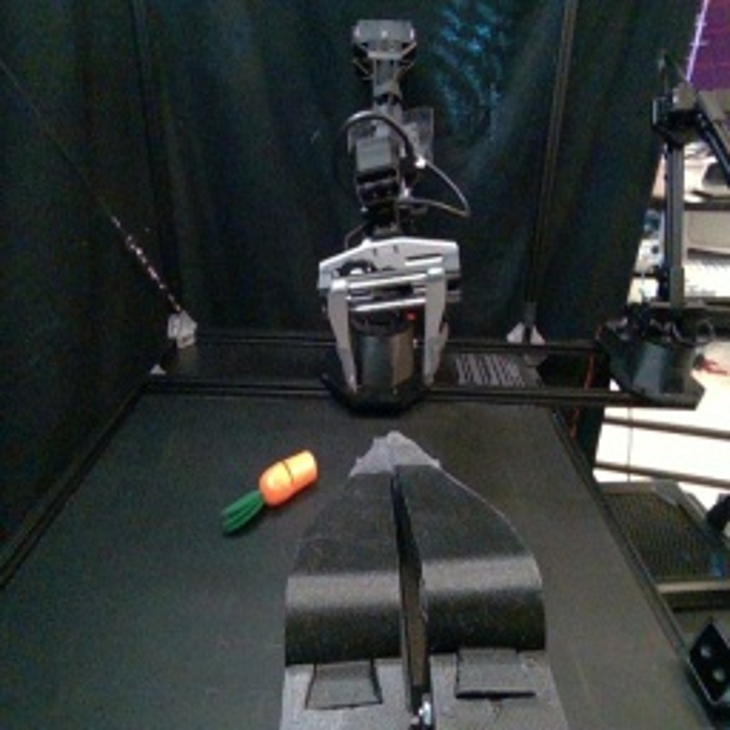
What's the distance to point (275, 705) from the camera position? The depth is 40.9 cm.
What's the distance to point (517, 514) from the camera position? The depth is 60.5 cm.
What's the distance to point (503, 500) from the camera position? The depth is 62.6 cm.
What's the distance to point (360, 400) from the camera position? The depth is 77.5 cm.
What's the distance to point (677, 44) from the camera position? The depth is 84.8 cm.
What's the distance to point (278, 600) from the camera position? The depth is 49.5 cm.
